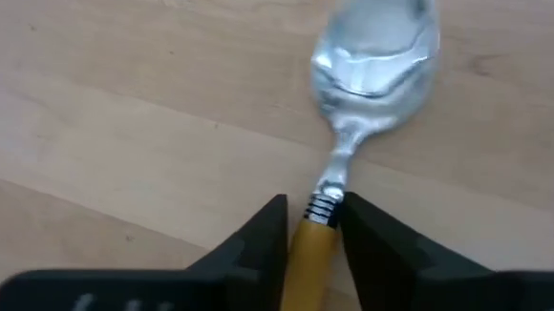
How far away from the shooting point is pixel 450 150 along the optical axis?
0.368ft

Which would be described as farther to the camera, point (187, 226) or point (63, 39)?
point (63, 39)

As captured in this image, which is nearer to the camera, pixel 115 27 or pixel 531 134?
pixel 531 134

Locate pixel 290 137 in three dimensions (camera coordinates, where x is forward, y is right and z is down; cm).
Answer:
(11.9, 0.5, -0.7)

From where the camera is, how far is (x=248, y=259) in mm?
62

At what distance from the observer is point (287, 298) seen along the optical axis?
9.3 cm

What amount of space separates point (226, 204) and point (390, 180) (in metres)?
0.060

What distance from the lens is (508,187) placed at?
107 mm

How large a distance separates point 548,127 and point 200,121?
0.433ft

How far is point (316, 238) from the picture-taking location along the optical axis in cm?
9.3

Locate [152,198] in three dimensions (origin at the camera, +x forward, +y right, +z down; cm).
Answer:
(11.8, -4.7, 1.7)

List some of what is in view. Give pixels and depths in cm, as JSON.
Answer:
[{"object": "spoon", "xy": [372, 93], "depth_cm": 10.3}]

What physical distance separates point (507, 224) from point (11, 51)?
0.216m

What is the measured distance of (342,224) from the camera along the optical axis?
103 mm

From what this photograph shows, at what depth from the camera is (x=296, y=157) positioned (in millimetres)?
117

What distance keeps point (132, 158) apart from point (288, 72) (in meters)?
0.072

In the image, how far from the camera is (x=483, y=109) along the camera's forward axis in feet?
0.377
